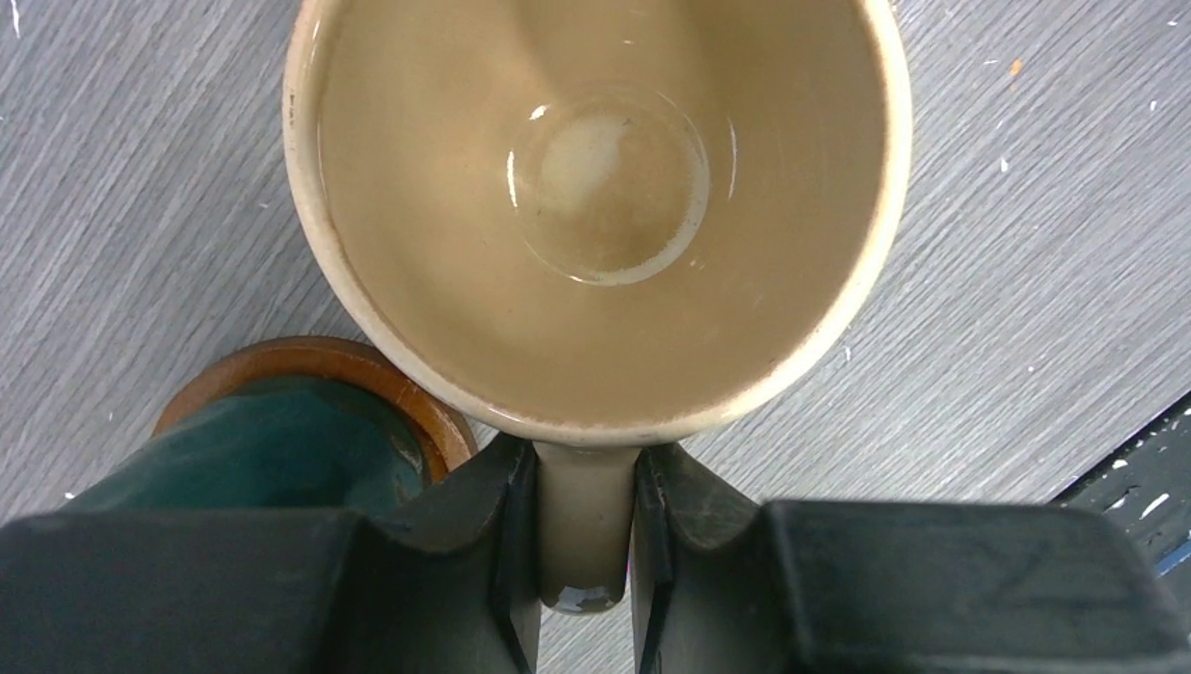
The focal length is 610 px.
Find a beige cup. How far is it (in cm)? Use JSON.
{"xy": [597, 176], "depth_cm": 15.8}
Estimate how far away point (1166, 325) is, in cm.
22.3
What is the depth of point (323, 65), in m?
0.086
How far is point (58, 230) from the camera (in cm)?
18.0
